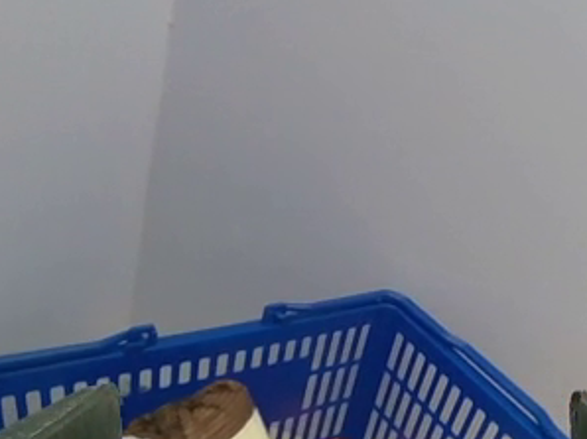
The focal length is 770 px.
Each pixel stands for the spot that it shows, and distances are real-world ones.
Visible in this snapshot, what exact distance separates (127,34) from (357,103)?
0.195m

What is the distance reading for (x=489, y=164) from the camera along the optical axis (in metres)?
0.657

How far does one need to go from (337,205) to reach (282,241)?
0.069 m

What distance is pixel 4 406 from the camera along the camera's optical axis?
1.768ft

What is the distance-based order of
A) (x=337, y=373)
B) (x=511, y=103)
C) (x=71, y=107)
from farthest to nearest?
(x=337, y=373) → (x=511, y=103) → (x=71, y=107)

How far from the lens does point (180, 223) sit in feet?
2.564

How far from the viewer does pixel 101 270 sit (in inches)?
28.58

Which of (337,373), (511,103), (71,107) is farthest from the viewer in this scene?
(337,373)

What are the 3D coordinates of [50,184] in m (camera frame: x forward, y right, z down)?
(0.598, -0.179, -0.025)

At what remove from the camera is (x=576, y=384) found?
2.300ft

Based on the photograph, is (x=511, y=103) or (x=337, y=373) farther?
(x=337, y=373)

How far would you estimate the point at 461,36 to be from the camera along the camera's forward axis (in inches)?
24.70

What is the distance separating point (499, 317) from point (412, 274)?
9.1 centimetres

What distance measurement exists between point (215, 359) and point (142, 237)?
0.716 feet

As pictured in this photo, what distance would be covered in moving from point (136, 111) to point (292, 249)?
189 millimetres

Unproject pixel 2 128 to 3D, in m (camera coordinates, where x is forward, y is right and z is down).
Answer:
(0.523, -0.185, -0.057)

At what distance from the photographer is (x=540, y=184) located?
25.52 inches

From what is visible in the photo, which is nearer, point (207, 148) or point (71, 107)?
point (71, 107)

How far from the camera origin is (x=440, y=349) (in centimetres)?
65.6

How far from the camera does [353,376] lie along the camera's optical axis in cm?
72.3

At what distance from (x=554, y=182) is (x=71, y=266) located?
0.415m

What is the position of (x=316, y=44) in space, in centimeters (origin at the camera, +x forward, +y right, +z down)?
(67.0, 2.1, -14.8)
